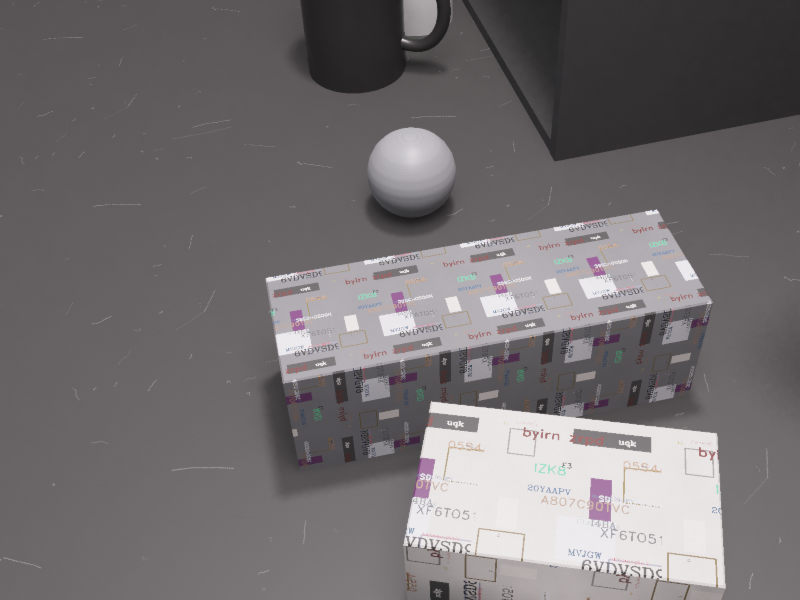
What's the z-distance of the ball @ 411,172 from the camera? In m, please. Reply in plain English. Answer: The z-distance from the camera to the ball @ 411,172 is 0.610 m.
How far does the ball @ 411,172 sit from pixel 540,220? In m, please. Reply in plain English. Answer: A straight line from pixel 540,220 to the ball @ 411,172 would be 0.094 m long.
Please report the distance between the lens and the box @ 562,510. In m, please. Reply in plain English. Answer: The distance between the camera and the box @ 562,510 comes out to 0.422 m.
